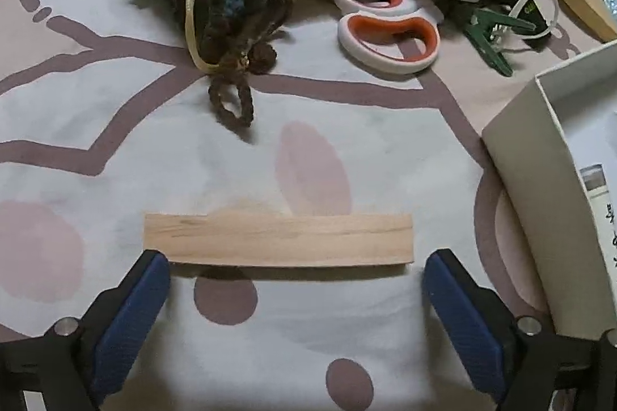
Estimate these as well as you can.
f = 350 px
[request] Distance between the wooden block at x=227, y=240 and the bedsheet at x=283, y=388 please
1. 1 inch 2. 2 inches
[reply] 2
